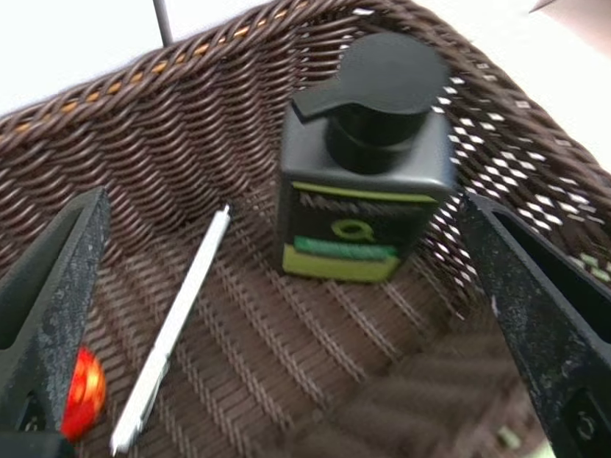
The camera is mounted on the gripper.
Input: Edge to edge, how wide is the Mentholatum pump bottle? Reply in plain English.
Output: 2.3 in, roughly.
Input: Depth reading at the Mentholatum pump bottle? Reply in plain English.
Output: Approximately 6.4 in.
